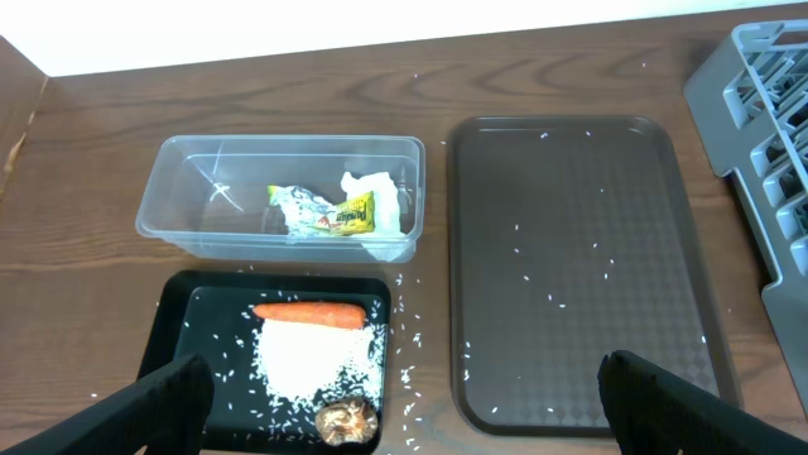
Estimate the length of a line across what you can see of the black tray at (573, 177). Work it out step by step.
True size: about 30.4 cm
Edges: (450, 278), (704, 274)
Apparent size = sqrt((704 - 450)^2 + (278 - 274)^2) = 254 px
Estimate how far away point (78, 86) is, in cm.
67.2
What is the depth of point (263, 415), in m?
0.45
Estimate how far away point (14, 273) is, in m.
0.54
